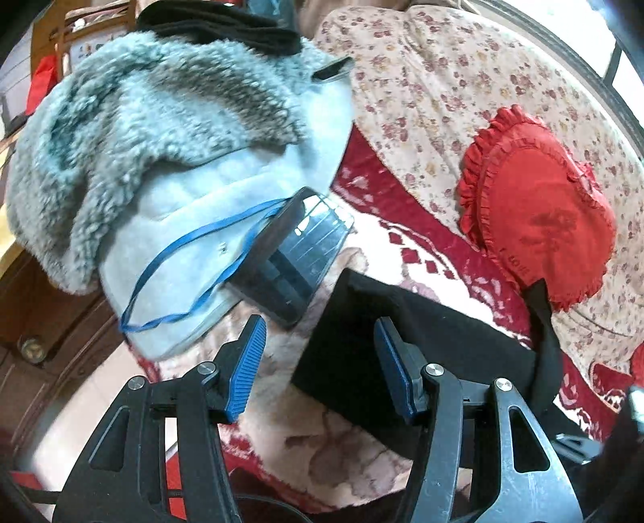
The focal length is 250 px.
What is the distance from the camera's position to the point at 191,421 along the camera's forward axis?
0.169ft

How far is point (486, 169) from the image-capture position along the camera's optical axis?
1.130ft

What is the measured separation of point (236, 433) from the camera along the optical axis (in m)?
0.17

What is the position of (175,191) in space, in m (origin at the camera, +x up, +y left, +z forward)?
(0.057, 0.113, 0.166)

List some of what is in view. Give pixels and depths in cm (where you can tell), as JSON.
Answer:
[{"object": "floral quilt", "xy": [443, 81], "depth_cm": 41.4}, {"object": "wooden cabinet", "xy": [48, 322]}, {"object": "red heart-shaped pillow", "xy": [539, 205]}, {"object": "black pants", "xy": [456, 342]}, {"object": "dark phone-like case", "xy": [298, 250], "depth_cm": 24.3}, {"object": "fluffy grey-blue jacket", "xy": [161, 133], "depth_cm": 13.5}]

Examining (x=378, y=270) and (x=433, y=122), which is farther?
(x=433, y=122)

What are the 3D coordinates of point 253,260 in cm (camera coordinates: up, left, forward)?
(0.3, 5.9, 21.9)

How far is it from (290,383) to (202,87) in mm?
265

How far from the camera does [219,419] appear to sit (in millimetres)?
61

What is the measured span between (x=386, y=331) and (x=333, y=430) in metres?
0.13

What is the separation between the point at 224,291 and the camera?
0.656ft

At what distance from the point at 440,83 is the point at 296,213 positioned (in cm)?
51.1

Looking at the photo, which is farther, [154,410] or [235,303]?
[235,303]

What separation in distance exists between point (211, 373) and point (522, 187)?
18.81 inches

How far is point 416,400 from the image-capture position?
0.07m

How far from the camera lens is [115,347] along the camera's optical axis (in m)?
0.44

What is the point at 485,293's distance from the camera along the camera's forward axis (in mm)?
270

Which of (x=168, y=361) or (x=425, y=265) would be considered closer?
(x=168, y=361)
